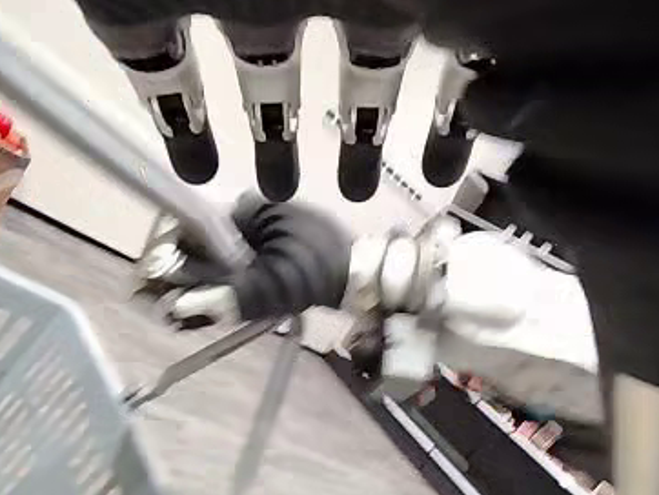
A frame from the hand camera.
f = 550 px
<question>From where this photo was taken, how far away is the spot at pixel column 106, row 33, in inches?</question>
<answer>Estimated at 3.9 in.</answer>
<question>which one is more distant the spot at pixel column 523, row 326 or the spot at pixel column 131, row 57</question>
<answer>The spot at pixel column 523, row 326 is farther.</answer>
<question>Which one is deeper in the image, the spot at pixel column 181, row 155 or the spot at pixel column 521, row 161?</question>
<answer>The spot at pixel column 181, row 155 is further away.</answer>
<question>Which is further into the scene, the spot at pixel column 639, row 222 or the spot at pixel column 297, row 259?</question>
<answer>Looks like the spot at pixel column 297, row 259.</answer>
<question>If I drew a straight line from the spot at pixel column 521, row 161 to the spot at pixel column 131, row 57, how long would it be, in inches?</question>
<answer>I get 3.1 in.</answer>
